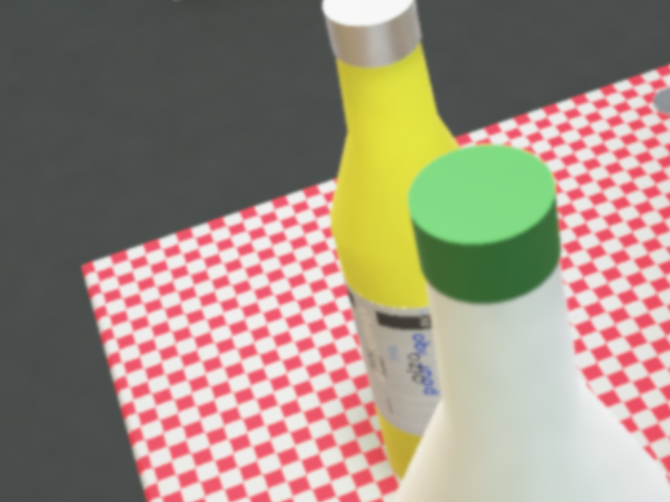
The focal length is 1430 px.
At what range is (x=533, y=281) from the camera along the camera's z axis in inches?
11.25

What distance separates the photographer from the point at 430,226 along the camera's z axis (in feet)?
0.924

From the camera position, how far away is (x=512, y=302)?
28.8 cm

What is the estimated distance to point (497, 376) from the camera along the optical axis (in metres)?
0.302

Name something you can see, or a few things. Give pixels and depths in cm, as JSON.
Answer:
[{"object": "bottle", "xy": [523, 460], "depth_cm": 31.8}]
